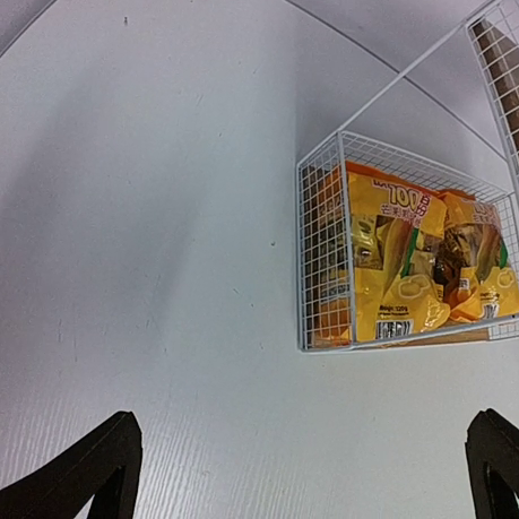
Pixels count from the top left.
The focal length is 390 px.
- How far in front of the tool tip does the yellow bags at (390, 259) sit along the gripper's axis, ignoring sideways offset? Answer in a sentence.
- Moving straight along its axis, the tool tip reaches the level of the yellow bags at (390, 259) after 236 millimeters.
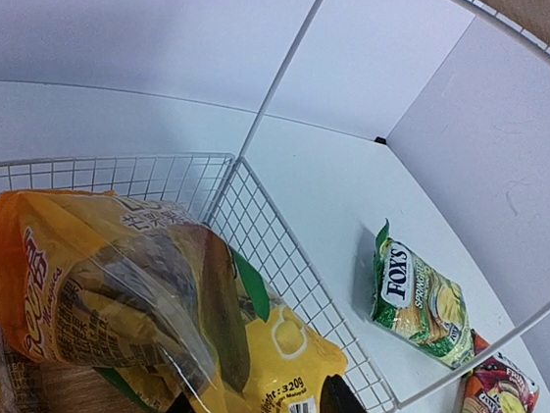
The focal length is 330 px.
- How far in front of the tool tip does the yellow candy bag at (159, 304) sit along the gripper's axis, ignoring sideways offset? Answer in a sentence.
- Moving straight along its axis, the tool tip reaches the level of the yellow candy bag at (159, 304) after 10 millimeters.
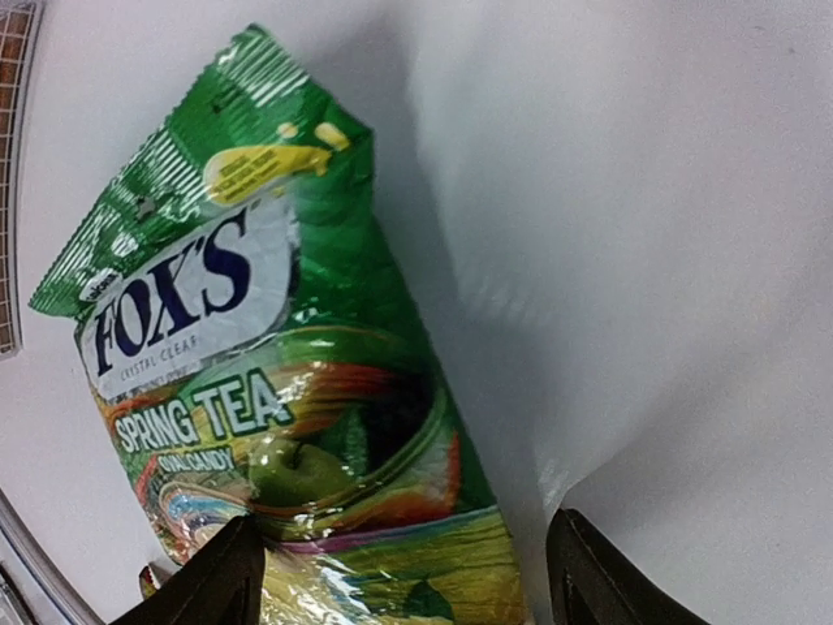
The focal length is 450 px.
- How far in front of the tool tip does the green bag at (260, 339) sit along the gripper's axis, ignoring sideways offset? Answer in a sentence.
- Moving straight along its axis, the tool tip reaches the level of the green bag after 9 millimeters.
